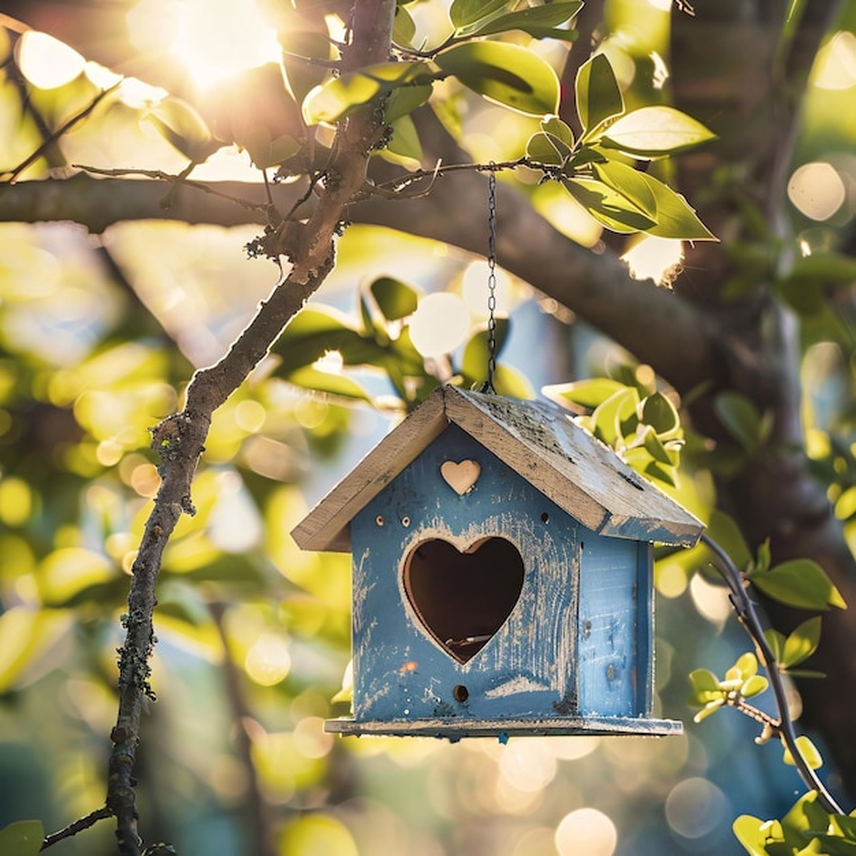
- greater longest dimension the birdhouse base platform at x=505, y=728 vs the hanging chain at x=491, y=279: the birdhouse base platform
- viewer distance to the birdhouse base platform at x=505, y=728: 1045 mm
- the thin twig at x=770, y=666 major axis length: 181 mm
